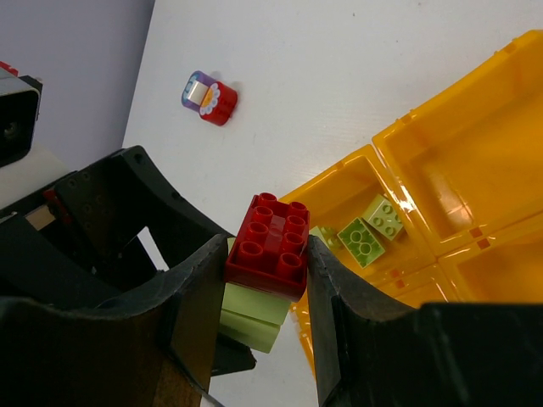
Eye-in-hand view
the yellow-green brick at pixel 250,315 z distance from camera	151 mm
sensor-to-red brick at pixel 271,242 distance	144 mm
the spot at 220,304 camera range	125 mm
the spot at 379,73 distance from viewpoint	390 mm
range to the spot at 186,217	198 mm
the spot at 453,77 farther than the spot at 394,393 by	301 mm
